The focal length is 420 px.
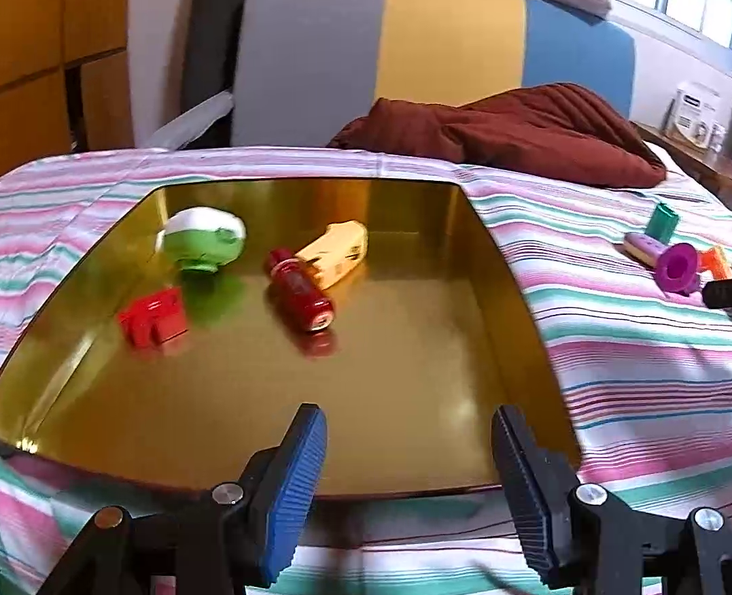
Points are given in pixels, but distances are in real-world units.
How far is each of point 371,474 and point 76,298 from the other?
20.9 centimetres

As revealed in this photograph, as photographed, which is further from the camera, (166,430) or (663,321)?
(663,321)

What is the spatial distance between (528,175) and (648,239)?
0.707 ft

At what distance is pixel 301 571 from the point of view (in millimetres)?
143

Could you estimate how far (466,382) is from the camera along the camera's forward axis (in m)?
0.23

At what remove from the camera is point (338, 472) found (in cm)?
18.2

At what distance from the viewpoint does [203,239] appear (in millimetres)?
264

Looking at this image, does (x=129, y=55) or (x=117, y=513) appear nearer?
(x=117, y=513)

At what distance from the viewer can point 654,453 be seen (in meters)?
0.18

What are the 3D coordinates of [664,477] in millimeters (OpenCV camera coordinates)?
(159, 99, 169)

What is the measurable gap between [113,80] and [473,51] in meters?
1.07

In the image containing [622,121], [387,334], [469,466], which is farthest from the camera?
[622,121]

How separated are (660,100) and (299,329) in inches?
62.84

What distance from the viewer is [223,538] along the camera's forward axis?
6.4cm

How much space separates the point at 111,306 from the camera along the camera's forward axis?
0.856 ft

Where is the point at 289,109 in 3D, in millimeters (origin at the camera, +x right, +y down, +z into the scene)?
(-199, -470, 968)

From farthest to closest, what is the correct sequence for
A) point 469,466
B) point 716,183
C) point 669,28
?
point 669,28 > point 716,183 > point 469,466

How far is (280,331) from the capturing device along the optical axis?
0.838 ft

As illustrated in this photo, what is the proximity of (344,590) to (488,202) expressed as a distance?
40.5cm

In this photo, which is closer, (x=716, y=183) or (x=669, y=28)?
(x=716, y=183)

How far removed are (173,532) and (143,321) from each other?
187 millimetres

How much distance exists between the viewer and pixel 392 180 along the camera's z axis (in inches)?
13.11

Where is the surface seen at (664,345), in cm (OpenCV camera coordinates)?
(22.5, 3.7, 25.8)
